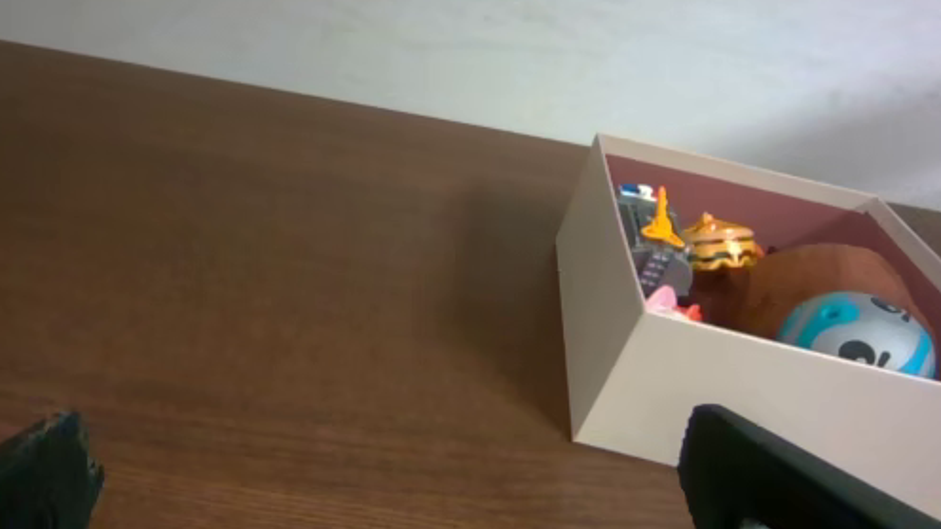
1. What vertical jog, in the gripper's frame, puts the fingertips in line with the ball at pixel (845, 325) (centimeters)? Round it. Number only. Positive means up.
-9
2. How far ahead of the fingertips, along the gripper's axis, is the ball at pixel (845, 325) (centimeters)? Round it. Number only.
16
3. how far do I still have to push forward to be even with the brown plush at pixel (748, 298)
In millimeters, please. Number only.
235
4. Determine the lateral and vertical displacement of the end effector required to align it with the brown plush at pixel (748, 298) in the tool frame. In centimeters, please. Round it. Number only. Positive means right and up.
(21, -13)
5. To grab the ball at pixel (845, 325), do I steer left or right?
right
